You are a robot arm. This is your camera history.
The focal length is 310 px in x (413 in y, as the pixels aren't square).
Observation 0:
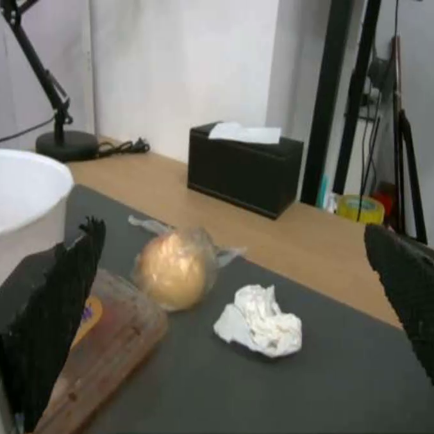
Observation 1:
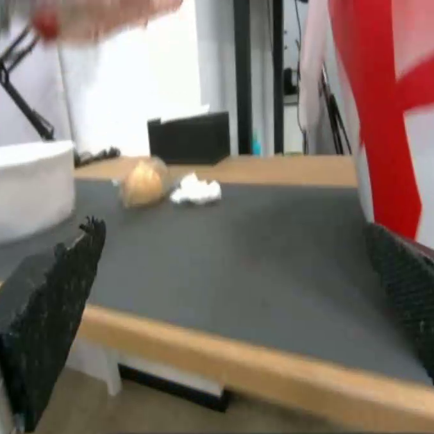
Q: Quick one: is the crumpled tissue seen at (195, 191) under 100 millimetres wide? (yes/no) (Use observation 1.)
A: Yes.
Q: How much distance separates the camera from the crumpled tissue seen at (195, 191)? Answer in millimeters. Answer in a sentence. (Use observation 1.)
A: From the lens, the crumpled tissue seen at (195, 191) is about 559 millimetres away.
